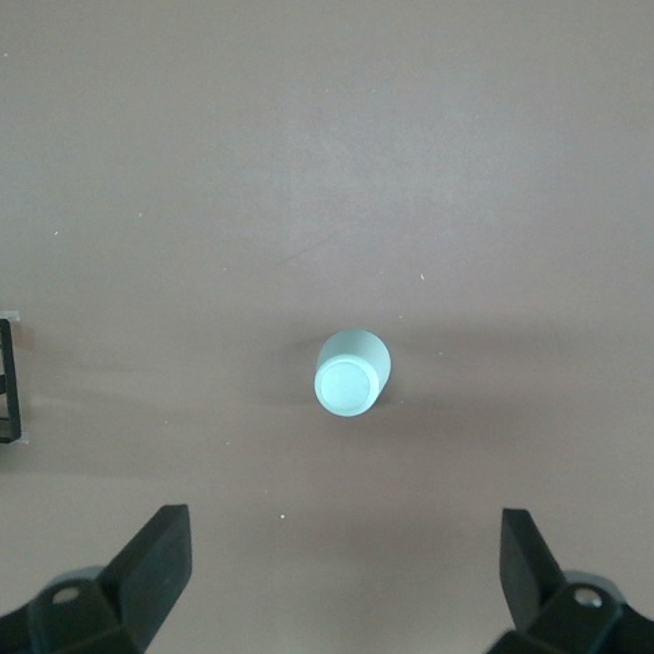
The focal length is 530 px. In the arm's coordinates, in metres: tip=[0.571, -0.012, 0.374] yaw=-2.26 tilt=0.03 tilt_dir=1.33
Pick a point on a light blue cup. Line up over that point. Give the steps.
Light blue cup: pixel (353, 364)
Where the gripper would land: (382, 339)
Gap right in the image ≈ -0.023 m
Gap up in the image ≈ -0.008 m
Image right, in the arm's axes = (cos(yaw), sin(yaw)) = (cos(-2.26), sin(-2.26)) = (-0.636, -0.772)
Image up, in the arm's axes = (-sin(yaw), cos(yaw)) = (0.772, -0.636)
Move = gap right * image right + gap up * image up = -0.023 * (-0.636, -0.772) + (-0.008) * (0.772, -0.636) = (0.008, 0.023) m
New position = tip + move = (0.571, -0.012) + (0.008, 0.023) = (0.579, 0.011) m
Length of the move = sqrt(0.008^2 + 0.023^2) = 0.024 m
Lined up to begin with (within 0.02 m)? 0.024 >= 0.02, so no
